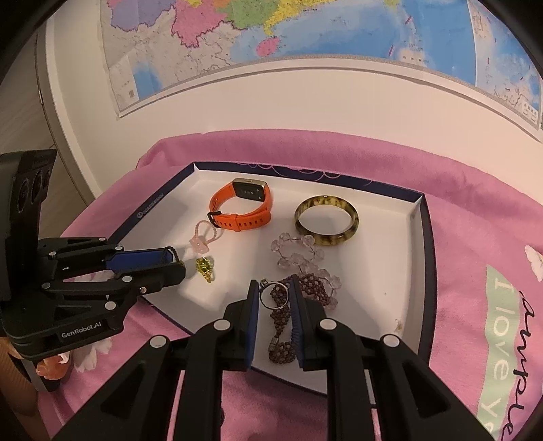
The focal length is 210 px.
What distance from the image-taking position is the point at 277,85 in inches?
9.44

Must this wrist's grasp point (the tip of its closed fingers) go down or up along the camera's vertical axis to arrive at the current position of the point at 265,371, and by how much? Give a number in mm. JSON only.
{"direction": "down", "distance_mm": 51}

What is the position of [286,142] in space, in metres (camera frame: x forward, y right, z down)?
(0.278, 0.020, -0.133)

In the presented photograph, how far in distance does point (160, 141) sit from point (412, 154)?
0.492 m

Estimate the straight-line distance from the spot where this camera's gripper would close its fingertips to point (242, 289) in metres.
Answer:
0.040

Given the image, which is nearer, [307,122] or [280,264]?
[280,264]

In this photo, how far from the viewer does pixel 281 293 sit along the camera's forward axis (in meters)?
0.150

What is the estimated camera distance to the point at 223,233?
20.4 centimetres

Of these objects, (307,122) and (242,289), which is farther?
(307,122)

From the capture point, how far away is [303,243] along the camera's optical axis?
17.3 cm

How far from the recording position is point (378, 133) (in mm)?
227

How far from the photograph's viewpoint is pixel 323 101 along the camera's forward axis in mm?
233

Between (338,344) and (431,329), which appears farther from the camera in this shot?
(431,329)

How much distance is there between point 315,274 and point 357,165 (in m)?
0.179

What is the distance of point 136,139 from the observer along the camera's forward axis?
1.513ft

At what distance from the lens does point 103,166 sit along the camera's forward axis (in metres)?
0.699

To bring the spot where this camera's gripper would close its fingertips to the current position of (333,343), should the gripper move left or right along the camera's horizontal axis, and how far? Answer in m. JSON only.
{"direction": "right", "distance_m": 0.021}

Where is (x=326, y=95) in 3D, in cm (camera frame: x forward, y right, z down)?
(22.4, 7.2, -18.4)

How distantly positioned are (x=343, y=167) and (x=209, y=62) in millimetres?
275

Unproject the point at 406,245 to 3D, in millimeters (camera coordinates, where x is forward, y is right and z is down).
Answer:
(163, 123, 9)

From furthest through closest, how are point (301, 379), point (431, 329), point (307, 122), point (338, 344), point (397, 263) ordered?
point (307, 122) > point (397, 263) > point (301, 379) > point (431, 329) > point (338, 344)

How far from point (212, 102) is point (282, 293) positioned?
33.2cm

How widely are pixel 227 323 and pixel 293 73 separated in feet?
0.963

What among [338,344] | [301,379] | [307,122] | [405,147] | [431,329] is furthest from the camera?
[307,122]

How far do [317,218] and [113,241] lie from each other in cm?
22.7

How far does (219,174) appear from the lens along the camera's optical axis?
270 millimetres

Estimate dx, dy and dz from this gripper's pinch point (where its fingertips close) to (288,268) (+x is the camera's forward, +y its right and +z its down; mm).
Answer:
(36, 11, -10)
